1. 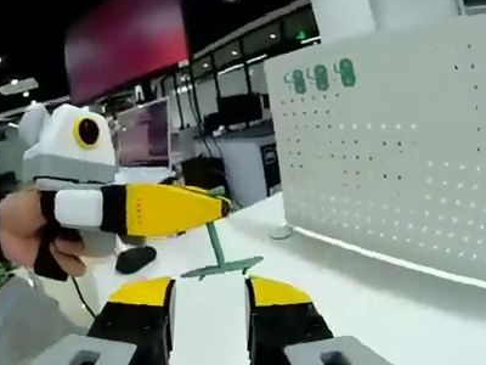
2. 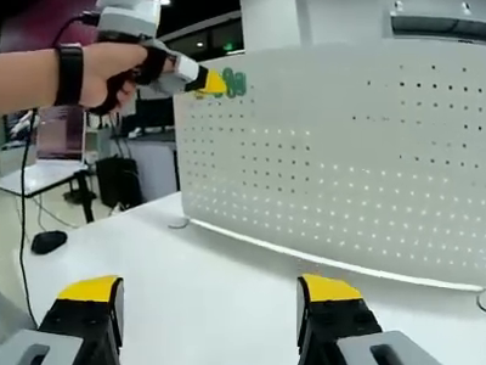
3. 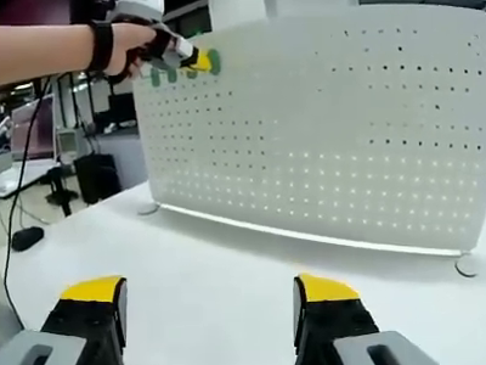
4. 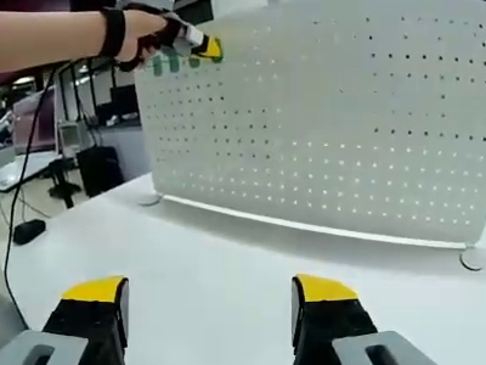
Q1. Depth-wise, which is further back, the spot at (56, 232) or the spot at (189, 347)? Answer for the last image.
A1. The spot at (56, 232)

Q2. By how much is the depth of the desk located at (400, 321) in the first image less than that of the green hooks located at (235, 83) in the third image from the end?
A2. 19.2 centimeters

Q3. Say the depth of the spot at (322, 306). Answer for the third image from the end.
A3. 8.5 centimeters

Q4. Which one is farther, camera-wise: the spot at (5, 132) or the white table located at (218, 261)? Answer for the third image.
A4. The spot at (5, 132)

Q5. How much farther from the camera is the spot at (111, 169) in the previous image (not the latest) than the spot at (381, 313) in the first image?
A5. 222.2 centimeters

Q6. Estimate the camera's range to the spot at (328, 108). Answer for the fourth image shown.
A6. 35.0 centimeters

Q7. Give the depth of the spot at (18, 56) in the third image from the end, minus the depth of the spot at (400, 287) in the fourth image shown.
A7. -14.0 centimeters

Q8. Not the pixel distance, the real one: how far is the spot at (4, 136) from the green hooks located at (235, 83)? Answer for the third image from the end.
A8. 575.9 centimeters

